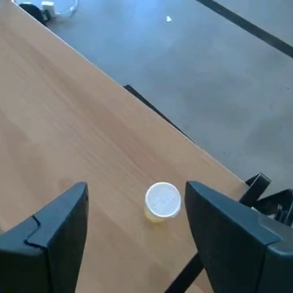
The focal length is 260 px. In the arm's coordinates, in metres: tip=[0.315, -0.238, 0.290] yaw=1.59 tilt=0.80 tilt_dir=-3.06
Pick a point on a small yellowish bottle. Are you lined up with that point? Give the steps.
Small yellowish bottle: at (163, 202)
Going straight down, the gripper lands at: (137, 235)
Gap right in the picture: about 0.020 m
Gap up in the picture: about 0.017 m
Picture right, in the arm's axes = (cos(yaw), sin(yaw)) = (cos(1.59), sin(1.59)) = (-0.019, 1.000)
Picture up, in the arm's axes = (-sin(yaw), cos(yaw)) = (-1.000, -0.019)
Move = gap right * picture right + gap up * picture up = 0.020 * (-0.019, 1.000) + 0.017 * (-1.000, -0.019) = (-0.017, 0.020) m
Goal = tip + move = (0.315, -0.238) + (-0.017, 0.020) = (0.298, -0.218) m
Distance to move = sqrt((-0.017)^2 + 0.020^2) = 0.026 m
Lined up (within 0.02 m)? 0.026 >= 0.02, so no
